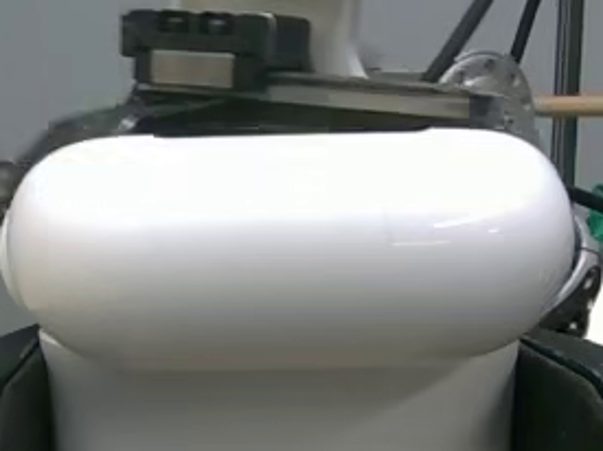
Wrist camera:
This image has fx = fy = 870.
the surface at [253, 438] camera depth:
0.088 m
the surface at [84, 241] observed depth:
0.074 m
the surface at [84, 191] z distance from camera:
0.076 m
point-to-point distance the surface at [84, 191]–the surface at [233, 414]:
0.028 m
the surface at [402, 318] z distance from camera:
0.077 m
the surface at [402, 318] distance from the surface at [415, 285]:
0.003 m
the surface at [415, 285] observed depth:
0.076 m
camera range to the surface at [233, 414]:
0.087 m
